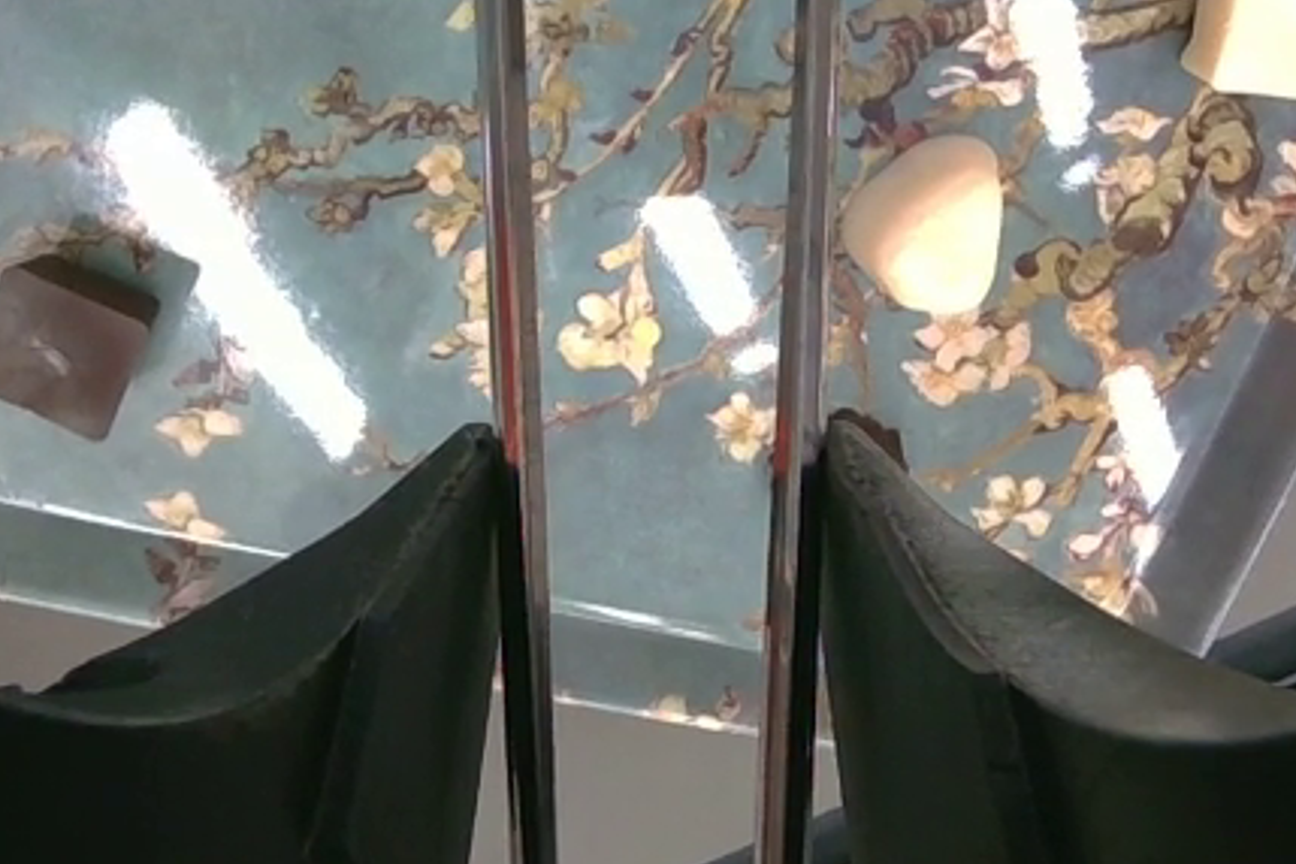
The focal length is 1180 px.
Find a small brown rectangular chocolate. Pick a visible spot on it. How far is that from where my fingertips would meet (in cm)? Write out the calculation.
Where the fingertips would meet: at (657, 453), depth ≈ 14.9 cm
Small brown rectangular chocolate: at (67, 330), depth ≈ 21.2 cm
Forward = object depth − fingertip depth = 21.2 − 14.9 = 6.3 cm
Right of the fingertips ≈ -10.6 cm
Down from the fingertips ≈ -1.4 cm
Total distance = √(forward² + right² + down²) = √(6.3² + (-10.6)² + (-1.4)²) = 12.4 cm
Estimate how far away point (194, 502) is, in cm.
24.7
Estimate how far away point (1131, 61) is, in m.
0.227
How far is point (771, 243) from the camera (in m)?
0.234
